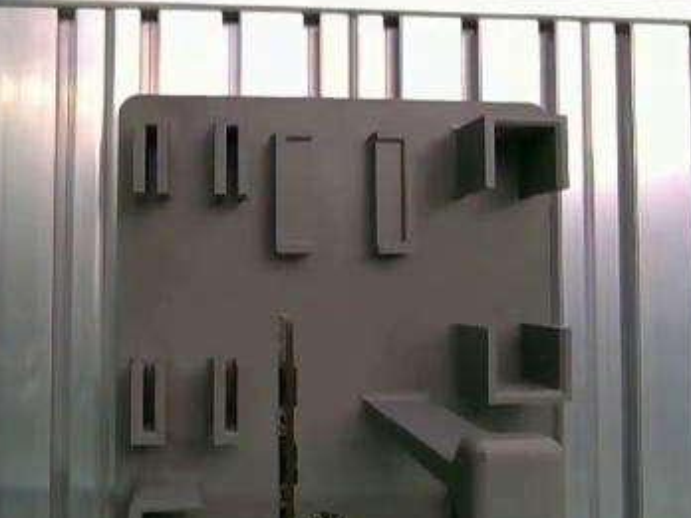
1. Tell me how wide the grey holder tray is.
For the grey holder tray, the width is 20.1 centimetres.
